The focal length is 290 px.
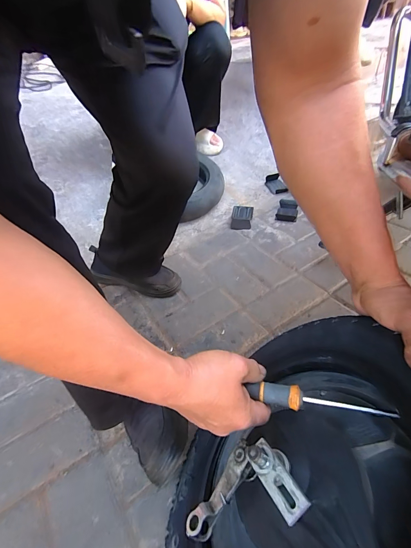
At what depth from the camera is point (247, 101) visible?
1.405 m

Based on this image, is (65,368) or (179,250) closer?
(65,368)

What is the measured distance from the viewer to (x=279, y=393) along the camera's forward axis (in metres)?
0.305

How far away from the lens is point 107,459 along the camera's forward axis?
1.567 feet

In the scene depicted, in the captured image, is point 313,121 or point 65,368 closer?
point 65,368

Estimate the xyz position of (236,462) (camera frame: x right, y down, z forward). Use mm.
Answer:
(33, 200, 303)

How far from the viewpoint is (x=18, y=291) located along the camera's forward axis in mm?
194

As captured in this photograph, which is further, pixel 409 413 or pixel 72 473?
pixel 72 473

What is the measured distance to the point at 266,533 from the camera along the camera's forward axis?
26.6cm

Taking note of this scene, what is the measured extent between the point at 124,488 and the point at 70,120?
1.572 meters

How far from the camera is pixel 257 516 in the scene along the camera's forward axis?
279mm

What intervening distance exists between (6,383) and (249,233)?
2.410ft

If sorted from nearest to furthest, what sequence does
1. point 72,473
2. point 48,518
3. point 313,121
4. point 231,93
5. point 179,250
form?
point 313,121, point 48,518, point 72,473, point 179,250, point 231,93

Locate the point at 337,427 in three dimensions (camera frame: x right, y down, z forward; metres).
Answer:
(0.140, 0.162, 0.303)

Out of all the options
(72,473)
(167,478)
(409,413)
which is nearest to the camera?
(409,413)

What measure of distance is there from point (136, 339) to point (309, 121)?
26.5 centimetres

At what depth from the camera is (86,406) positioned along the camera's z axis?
0.377m

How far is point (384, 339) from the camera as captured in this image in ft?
0.980

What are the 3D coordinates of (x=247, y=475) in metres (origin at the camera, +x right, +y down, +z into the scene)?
(0.044, 0.210, 0.297)

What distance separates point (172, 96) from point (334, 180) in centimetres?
27.0

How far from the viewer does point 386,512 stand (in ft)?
0.829

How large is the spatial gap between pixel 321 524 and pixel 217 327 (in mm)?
445

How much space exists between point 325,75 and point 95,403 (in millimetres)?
449
